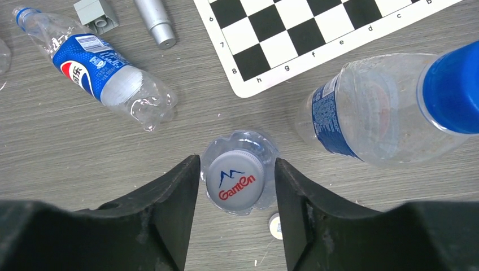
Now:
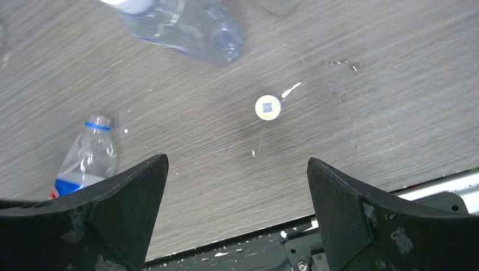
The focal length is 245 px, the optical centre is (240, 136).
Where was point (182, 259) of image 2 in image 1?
out of view
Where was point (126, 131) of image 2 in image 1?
hidden
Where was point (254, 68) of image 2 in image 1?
hidden
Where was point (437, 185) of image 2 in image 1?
out of view
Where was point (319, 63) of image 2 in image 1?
hidden
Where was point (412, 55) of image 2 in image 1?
hidden
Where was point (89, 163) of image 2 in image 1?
hidden
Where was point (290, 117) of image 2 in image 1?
hidden
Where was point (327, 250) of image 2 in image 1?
on the gripper
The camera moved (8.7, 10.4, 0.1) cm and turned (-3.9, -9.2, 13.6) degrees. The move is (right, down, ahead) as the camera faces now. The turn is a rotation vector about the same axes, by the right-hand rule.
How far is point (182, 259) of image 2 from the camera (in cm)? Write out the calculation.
In image 1: out of view, so can't triangulate
Depth by eye ~ 34.9 cm
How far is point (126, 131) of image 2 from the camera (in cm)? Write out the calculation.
In image 1: hidden, so can't triangulate
Depth by eye ~ 34.7 cm
